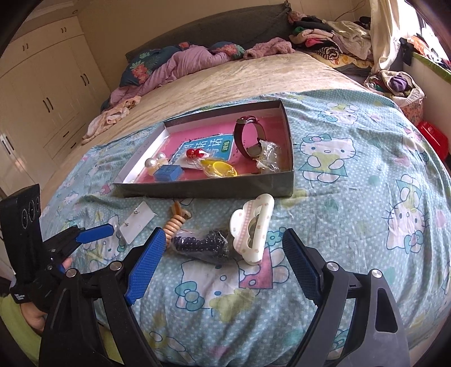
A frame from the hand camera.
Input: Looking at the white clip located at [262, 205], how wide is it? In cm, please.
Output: It measures about 3.9 centimeters.
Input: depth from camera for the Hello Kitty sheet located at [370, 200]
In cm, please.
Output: 15.2 centimeters.
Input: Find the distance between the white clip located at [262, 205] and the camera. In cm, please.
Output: The depth is 18.0 centimeters.
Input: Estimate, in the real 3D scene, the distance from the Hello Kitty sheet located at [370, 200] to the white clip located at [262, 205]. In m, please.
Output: Close to 0.138 meters.
